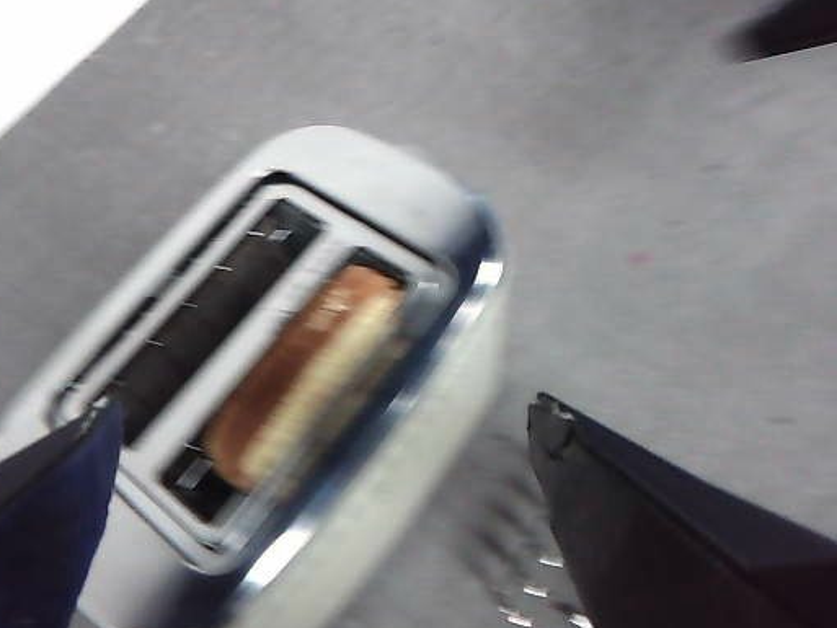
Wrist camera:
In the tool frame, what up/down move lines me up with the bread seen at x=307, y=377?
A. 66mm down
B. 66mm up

A. 66mm down

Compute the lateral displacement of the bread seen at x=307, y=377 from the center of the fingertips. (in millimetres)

7mm to the left.

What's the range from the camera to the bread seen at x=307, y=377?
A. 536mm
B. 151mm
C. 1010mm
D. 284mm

D. 284mm

